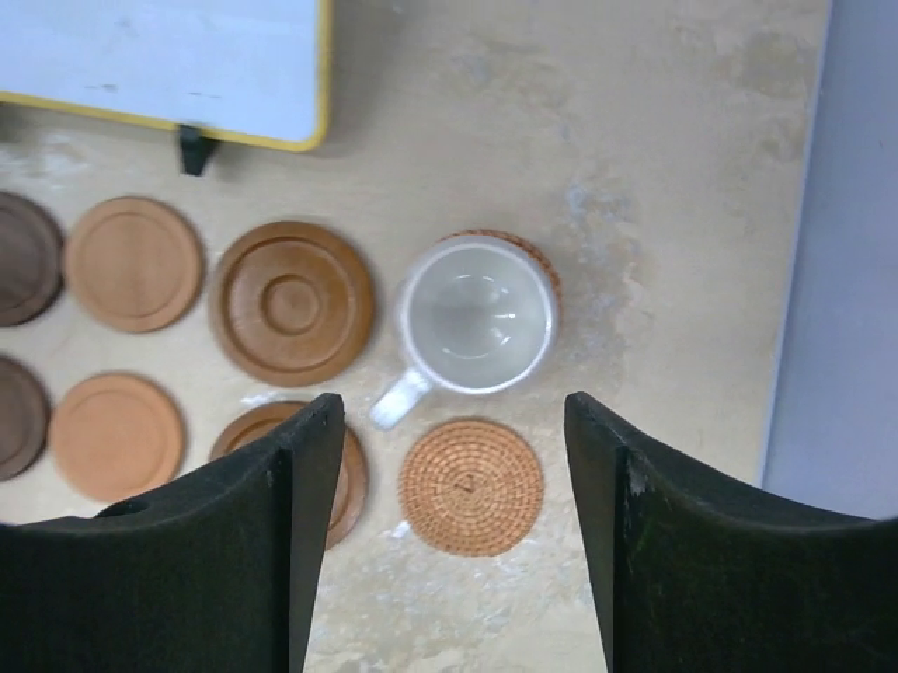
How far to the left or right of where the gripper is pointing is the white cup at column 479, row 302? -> From here, 1.5 cm to the right.
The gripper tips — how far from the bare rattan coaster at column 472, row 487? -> Around 24.6 cm to the bare rattan coaster at column 472, row 487.
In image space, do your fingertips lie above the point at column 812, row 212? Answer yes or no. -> No.
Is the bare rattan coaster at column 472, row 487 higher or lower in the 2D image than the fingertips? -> In the 2D image, the bare rattan coaster at column 472, row 487 appears lower than the fingertips.
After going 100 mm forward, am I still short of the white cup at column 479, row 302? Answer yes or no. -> Yes
